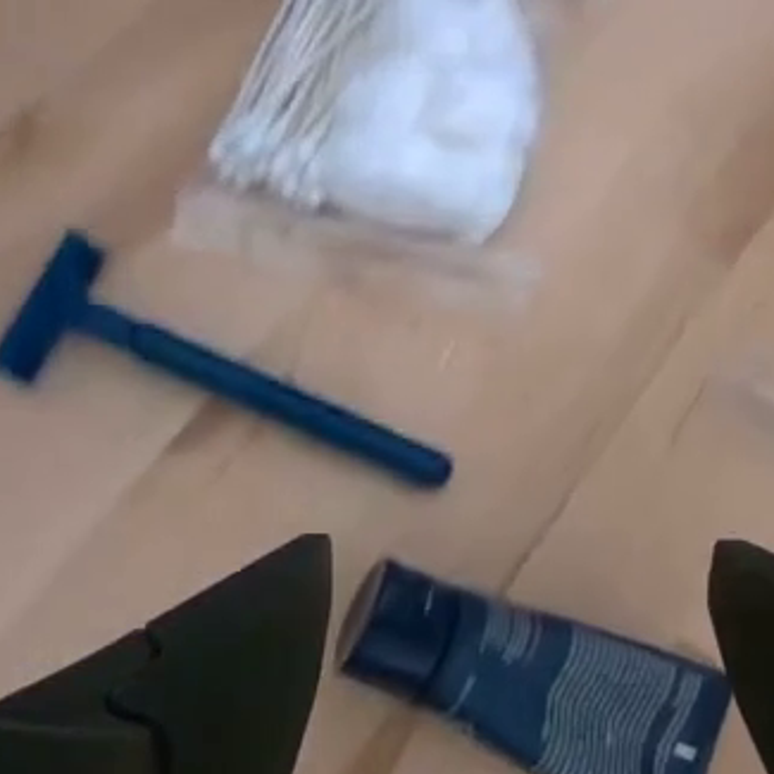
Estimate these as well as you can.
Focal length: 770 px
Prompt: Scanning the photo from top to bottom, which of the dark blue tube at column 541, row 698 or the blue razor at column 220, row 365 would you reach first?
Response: the blue razor

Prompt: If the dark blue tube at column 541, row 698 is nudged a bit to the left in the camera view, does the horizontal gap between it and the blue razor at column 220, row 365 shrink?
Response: yes

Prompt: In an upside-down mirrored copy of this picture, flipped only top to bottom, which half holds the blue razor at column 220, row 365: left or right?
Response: left

